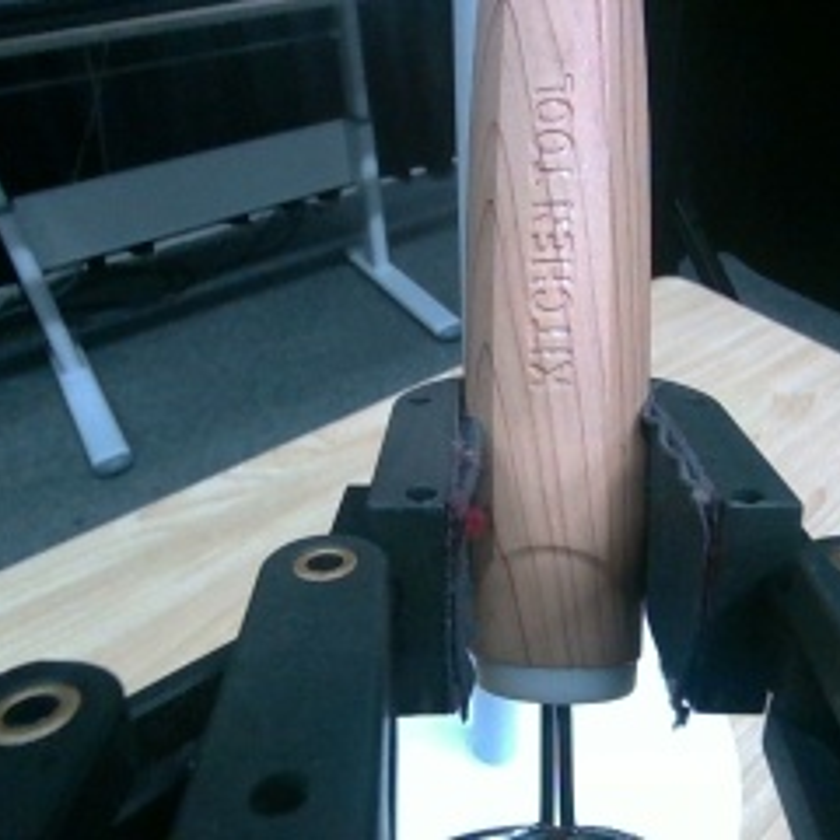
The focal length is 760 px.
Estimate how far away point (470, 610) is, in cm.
9.3
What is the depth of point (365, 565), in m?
0.071
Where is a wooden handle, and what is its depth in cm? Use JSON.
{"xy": [558, 120], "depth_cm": 9.8}
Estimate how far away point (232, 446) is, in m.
1.418
